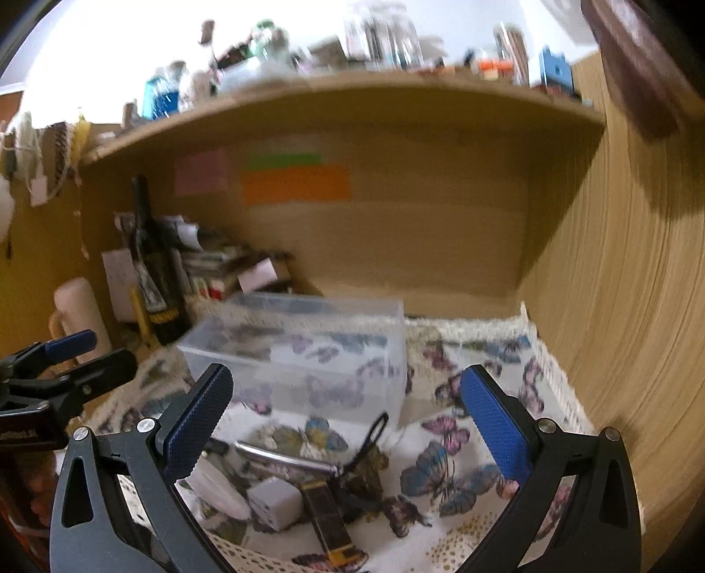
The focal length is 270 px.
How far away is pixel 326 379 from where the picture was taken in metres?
0.245

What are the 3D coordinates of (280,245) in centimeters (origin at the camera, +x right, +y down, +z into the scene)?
(-12.3, -8.8, 49.7)

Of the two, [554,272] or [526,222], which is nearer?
[554,272]

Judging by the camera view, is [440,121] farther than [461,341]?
No

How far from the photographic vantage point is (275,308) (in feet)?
1.391

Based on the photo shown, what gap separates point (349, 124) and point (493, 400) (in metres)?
0.425

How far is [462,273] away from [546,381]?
242 millimetres

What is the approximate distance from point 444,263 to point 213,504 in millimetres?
475

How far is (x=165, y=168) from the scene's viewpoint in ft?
1.515

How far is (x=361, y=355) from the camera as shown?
38.4 centimetres

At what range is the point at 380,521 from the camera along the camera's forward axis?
6.42 inches

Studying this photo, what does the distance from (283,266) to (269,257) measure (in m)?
0.041

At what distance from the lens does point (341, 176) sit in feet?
1.404

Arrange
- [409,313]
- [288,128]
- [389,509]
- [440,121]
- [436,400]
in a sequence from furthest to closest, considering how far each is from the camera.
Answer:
[409,313]
[288,128]
[440,121]
[436,400]
[389,509]

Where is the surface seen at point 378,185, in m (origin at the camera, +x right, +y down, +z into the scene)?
(0.055, -0.177, 0.424)

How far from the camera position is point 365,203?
441 millimetres

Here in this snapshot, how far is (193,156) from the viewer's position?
444 millimetres

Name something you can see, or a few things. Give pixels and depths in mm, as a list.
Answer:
- metal stick (287, 459): 220 mm
- white cube (276, 503): 150 mm
